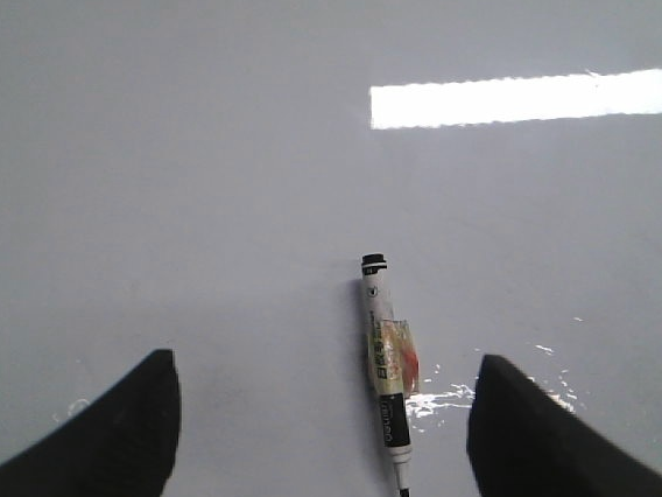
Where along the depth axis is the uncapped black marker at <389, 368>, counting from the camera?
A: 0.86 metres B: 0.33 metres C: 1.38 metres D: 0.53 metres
B
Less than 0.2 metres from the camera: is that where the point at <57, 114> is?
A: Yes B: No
B
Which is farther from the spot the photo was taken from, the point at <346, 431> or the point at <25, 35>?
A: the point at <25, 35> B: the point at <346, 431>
A
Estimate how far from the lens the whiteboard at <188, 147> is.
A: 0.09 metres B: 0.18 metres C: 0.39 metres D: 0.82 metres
C
